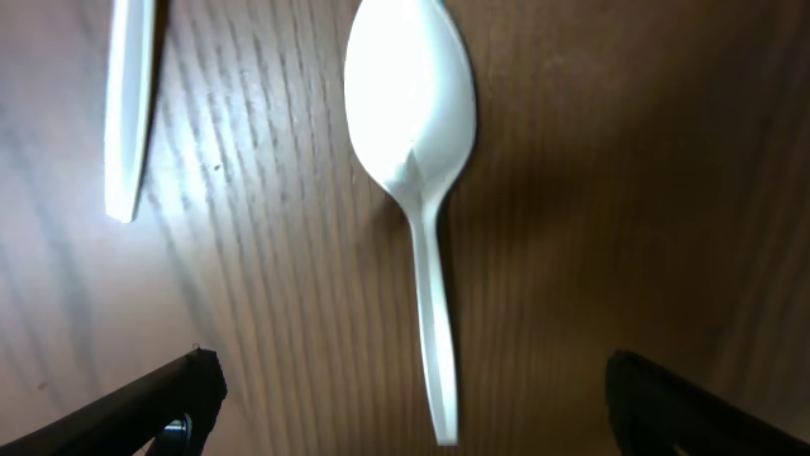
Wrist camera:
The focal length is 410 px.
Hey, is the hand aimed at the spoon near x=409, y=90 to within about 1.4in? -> no
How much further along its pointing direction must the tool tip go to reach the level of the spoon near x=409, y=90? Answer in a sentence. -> To be level with the spoon near x=409, y=90, the gripper must still advance 5.0cm.
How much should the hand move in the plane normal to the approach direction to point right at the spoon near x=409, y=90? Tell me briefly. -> Move the gripper 0.1cm right and 5.6cm up.
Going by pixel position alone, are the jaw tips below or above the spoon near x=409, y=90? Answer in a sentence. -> The jaw tips appear below the spoon near x=409, y=90 in the photo.
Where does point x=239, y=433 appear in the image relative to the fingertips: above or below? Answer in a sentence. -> In the image, point x=239, y=433 is below the fingertips.
